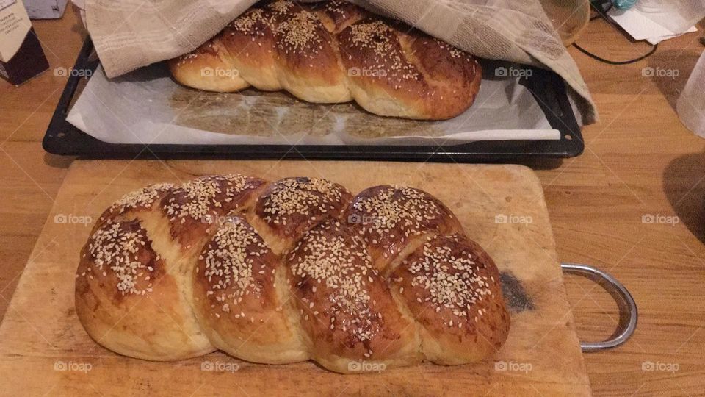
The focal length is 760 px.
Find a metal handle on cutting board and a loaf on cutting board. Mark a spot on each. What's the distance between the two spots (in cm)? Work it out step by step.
Metal handle on cutting board: at (618, 298), depth ≈ 53.5 cm
Loaf on cutting board: at (290, 277), depth ≈ 47.3 cm
Difference across the image ≈ 22.8 cm
Depth difference = 53.5 - 47.3 = 6.2 cm
Distance = sqrt(difference across the image^2 + depth difference^2) = sqrt(22.8^2 + 6.2^2) = 23.6 cm
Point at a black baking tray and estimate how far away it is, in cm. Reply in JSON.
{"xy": [464, 151], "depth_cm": 58.8}
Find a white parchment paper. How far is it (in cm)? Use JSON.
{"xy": [288, 115], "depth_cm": 64.7}
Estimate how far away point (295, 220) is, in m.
0.494
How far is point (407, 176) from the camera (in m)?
0.575
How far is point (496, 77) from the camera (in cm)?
67.4
